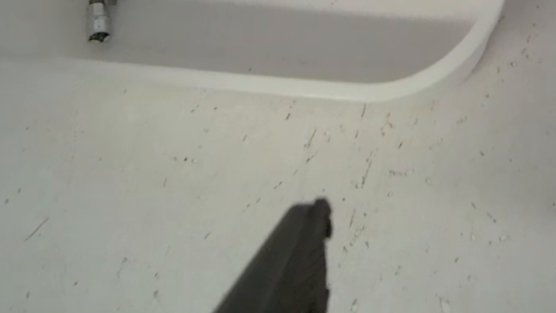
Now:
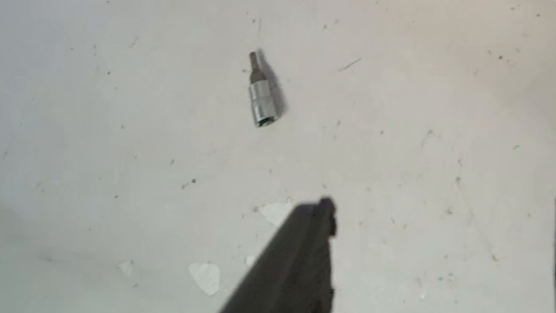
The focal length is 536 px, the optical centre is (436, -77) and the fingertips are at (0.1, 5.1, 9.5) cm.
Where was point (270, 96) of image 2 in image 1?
out of view
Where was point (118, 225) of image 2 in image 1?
out of view
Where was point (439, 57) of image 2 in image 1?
[129, 183]
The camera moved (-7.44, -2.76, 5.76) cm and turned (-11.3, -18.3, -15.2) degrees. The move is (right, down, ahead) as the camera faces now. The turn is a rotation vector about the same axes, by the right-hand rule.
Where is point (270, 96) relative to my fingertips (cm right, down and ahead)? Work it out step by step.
In image 1: out of view, so can't triangulate
Estimated depth ≈ 25.6 cm
Right of the camera ≈ -7.9 cm
Down from the camera ≈ 7.7 cm
Offset = (right, down, depth) - fingertips = (-7.9, 7.7, 25.6) - (0.1, 5.1, 9.5) = (-8.0, 2.6, 16.1) cm
Between the fingers? no
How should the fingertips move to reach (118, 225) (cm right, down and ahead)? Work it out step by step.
In image 1: out of view, so can't triangulate
Estimated depth ≈ 26.1 cm
Right of the camera ≈ -15.5 cm
Down from the camera ≈ 13.7 cm
Offset = (right, down, depth) - fingertips = (-15.5, 13.7, 26.1) - (0.1, 5.1, 9.5) = (-15.6, 8.6, 16.6) cm
Between the fingers? no
